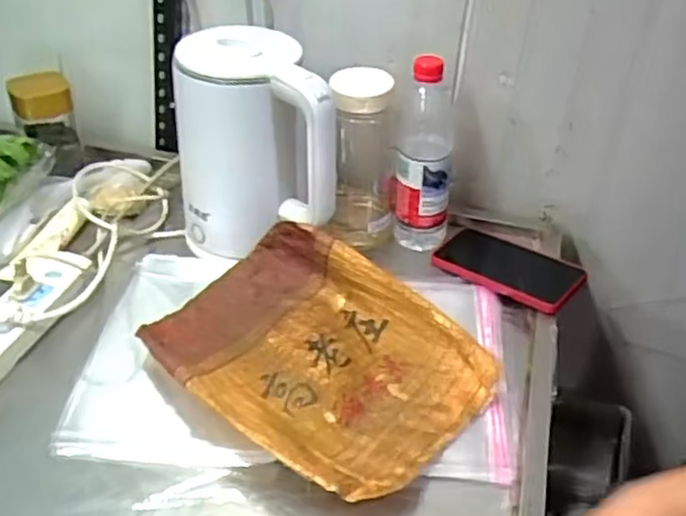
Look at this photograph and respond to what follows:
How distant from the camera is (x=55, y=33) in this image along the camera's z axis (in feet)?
3.422

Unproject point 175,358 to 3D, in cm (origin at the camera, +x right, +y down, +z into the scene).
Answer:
(-15.1, 9.0, 64.3)

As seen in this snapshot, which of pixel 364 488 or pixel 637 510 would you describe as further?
pixel 364 488

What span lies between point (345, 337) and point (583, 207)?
374mm

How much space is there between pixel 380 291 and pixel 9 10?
2.397ft

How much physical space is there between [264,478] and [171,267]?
0.281m

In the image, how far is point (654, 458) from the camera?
1.020 meters

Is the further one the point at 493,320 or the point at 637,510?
the point at 493,320

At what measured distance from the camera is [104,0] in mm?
1004

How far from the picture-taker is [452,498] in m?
0.576

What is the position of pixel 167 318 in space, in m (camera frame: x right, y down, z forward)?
(-0.174, 0.060, 0.704)

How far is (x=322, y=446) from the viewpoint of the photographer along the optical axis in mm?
587

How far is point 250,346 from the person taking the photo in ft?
2.227

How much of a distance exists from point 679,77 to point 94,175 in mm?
689

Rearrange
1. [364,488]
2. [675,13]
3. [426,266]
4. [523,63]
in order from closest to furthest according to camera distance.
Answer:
[364,488]
[675,13]
[523,63]
[426,266]

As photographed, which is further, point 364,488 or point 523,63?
point 523,63

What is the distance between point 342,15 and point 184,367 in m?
0.502

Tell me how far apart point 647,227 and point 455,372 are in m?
0.373

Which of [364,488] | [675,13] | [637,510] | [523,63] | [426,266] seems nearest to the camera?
[637,510]

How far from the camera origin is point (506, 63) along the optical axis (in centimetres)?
76.3

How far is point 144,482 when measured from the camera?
58.1cm

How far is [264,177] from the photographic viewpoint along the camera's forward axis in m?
0.745

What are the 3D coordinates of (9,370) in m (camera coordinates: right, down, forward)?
(-0.313, 0.105, 0.677)
